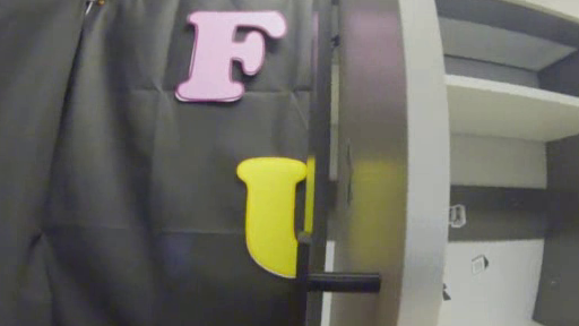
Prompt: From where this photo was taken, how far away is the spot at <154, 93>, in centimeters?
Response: The depth is 94.2 cm.

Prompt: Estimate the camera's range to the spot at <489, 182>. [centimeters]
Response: I'd estimate 71.4 cm.

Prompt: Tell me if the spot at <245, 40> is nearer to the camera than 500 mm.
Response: no

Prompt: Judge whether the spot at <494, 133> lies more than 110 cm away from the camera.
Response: no

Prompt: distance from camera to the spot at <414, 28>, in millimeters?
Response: 143 mm.

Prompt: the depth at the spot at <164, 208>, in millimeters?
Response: I'd say 901 mm.

